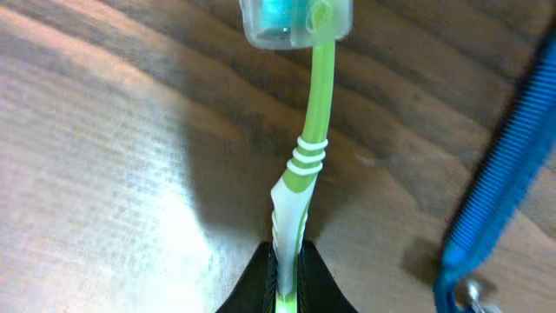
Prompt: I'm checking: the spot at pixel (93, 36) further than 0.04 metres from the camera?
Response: yes

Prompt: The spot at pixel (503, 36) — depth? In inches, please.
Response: That's 2.9 inches.

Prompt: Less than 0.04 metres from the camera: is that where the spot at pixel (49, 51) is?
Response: no

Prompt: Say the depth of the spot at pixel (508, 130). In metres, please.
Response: The camera is 0.081 metres from the spot at pixel (508, 130).

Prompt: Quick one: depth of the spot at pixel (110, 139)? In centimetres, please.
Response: 8.5 centimetres.

